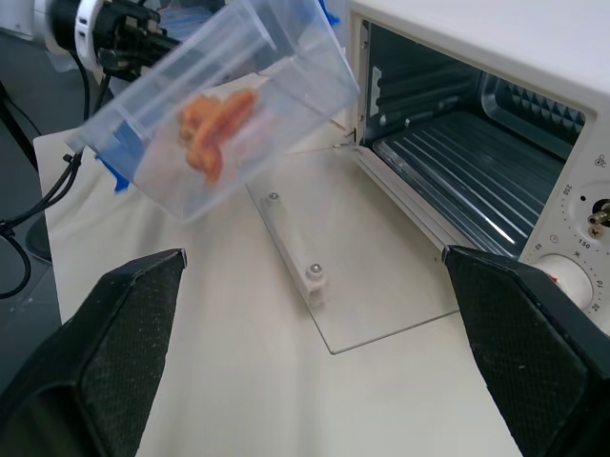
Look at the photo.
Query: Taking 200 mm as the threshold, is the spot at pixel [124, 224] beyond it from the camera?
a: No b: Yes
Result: b
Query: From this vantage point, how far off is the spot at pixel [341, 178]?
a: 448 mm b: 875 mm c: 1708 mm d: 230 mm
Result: a
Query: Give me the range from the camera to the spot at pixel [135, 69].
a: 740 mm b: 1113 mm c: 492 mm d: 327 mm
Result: d
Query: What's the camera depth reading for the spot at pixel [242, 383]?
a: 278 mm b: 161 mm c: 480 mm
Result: a
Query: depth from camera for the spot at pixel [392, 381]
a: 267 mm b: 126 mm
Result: a
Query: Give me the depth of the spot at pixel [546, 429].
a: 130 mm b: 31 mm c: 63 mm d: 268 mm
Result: c
